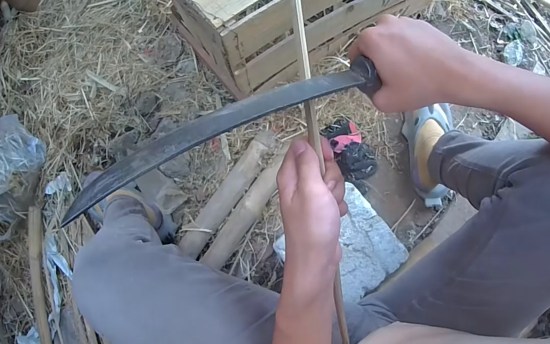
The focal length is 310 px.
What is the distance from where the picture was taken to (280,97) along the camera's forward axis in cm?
25.2

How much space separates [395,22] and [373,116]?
0.450 m

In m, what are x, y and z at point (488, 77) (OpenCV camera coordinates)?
(0.167, -0.085, 0.199)

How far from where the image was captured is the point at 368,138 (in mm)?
675

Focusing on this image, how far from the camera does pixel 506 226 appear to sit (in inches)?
9.27

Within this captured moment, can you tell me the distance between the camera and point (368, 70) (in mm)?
251

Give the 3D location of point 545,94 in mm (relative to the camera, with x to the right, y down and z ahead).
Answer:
(212, -74, 173)

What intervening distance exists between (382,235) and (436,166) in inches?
6.62

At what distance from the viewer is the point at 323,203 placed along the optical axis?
244 mm

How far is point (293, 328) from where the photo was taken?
0.258 metres

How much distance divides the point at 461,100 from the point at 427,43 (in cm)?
5.8

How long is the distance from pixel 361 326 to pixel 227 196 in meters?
0.372

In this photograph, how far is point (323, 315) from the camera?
0.268m

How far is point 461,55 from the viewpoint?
0.216 meters

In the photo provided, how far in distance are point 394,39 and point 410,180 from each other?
49.4 centimetres

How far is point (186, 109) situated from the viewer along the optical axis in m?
0.740

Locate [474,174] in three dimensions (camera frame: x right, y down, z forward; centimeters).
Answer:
(26.8, -0.3, 35.6)
